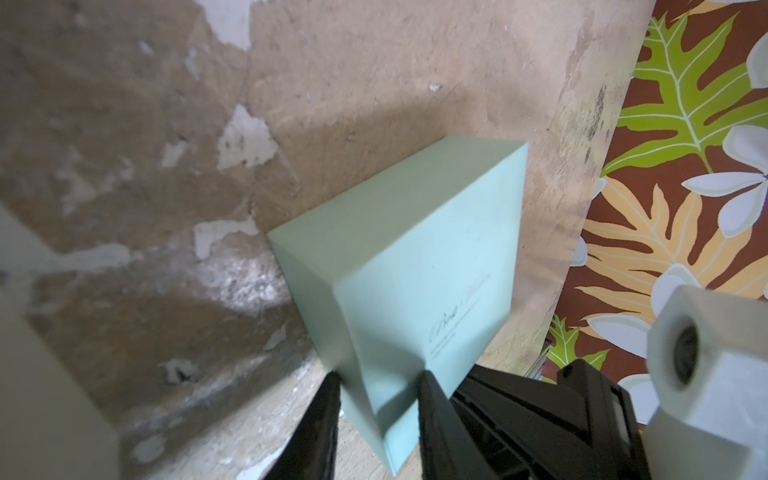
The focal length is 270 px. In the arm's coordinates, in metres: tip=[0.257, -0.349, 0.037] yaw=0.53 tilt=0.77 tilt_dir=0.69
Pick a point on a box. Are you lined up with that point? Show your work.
Box: pixel (416, 249)
Where the gripper would land, going straight down: (381, 388)
Gap right in the image ~ 0.003 m
Gap up in the image ~ 0.053 m
Image right, in the arm's axes = (cos(yaw), sin(yaw)) = (cos(0.53), sin(0.53)) = (0.863, 0.506)
Image up, in the arm's axes = (-sin(yaw), cos(yaw)) = (-0.506, 0.863)
Move = gap right * image right + gap up * image up = 0.003 * (0.863, 0.506) + 0.053 * (-0.506, 0.863) = (-0.024, 0.047) m
Goal = tip + move = (0.257, -0.349) + (-0.024, 0.047) = (0.233, -0.302) m
Length of the move = sqrt((-0.024)**2 + 0.047**2) = 0.053 m
Lined up (within 0.02 m)? 0.053 >= 0.02, so no
